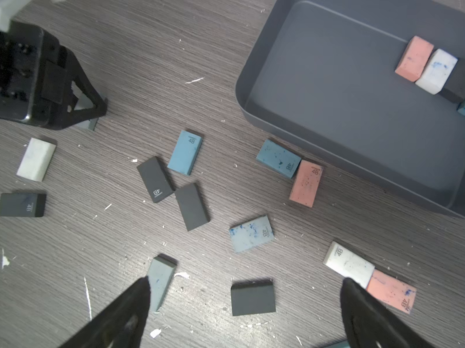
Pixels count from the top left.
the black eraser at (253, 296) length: 0.045 meters
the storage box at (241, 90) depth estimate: 0.213 meters
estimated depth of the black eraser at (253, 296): 0.199 meters
